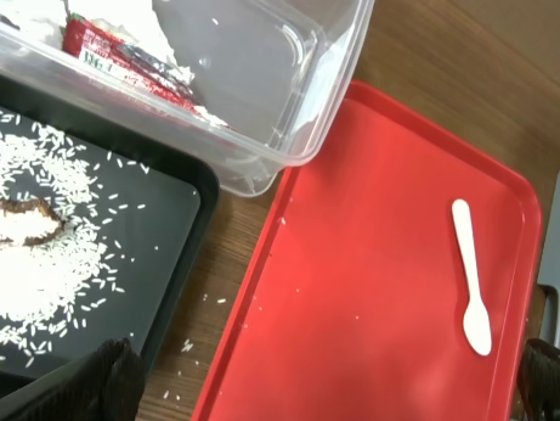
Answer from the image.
Input: How far are the pincers' tips from the brown scrap near (16, 207) (inches)? Answer in JSON.
Output: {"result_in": 10.1}
Input: State whether the black tray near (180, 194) appears left or right of the gripper. Answer in JSON.
Output: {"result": "left"}
Input: Teleop check — nudging the hand 21 inches forward, would it still be short of the black tray? Answer in JSON.
Output: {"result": false}
